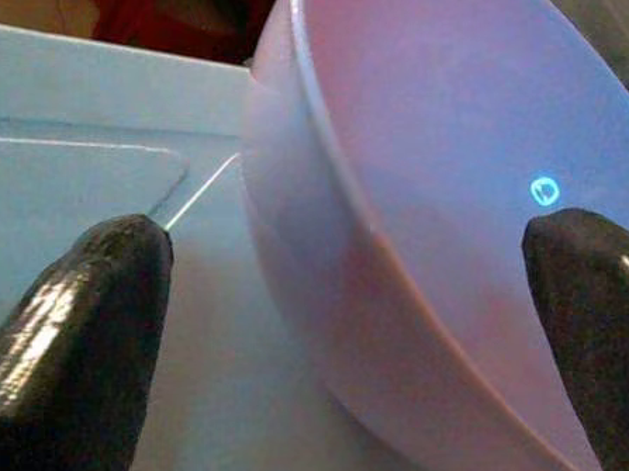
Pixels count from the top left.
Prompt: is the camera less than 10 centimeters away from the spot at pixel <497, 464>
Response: yes

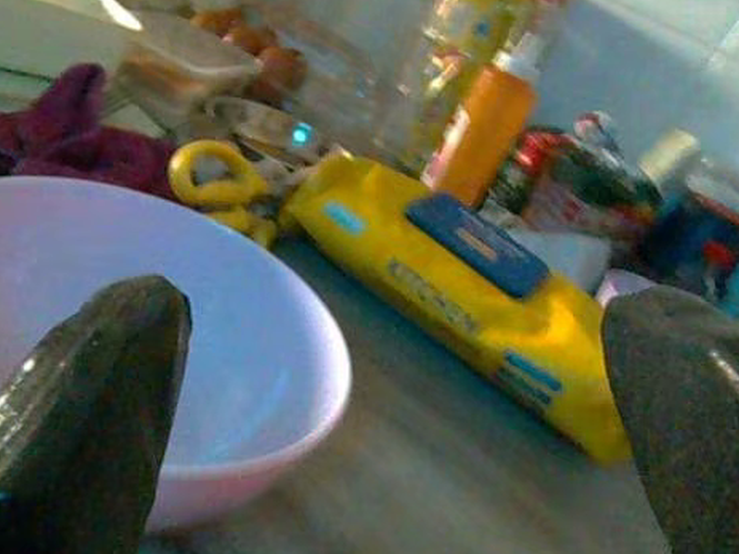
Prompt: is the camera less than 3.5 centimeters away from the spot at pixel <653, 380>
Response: no

